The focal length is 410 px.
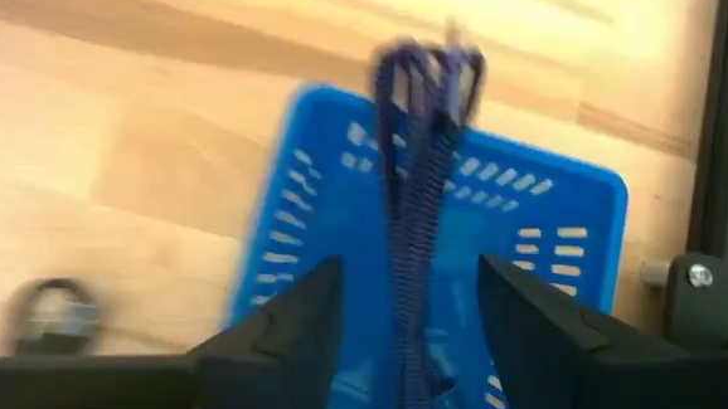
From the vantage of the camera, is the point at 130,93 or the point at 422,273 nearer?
the point at 422,273

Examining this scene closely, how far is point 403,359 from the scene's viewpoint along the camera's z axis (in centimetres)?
13.2

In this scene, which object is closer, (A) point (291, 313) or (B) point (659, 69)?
(A) point (291, 313)

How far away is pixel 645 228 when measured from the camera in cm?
19.4

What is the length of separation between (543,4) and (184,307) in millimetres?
221

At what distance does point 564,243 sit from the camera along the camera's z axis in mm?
151

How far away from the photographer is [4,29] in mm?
174

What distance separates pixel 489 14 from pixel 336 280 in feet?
0.555

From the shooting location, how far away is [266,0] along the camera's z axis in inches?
7.37

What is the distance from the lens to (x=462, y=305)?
17.7 centimetres

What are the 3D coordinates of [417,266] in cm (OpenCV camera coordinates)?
(1.6, 1.9, 12.5)

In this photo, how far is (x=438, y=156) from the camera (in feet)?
0.391

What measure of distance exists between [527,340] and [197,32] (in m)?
0.181

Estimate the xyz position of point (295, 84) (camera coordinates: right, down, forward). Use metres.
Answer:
(-0.031, -0.054, 0.184)

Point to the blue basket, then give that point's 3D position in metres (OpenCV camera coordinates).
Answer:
(543, 212), at (0.072, 0.003, 0.162)

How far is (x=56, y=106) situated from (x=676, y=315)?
272 millimetres

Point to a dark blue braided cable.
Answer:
(415, 161)

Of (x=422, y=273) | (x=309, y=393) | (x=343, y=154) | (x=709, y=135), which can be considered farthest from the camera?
(x=709, y=135)

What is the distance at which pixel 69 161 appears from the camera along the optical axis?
0.171m
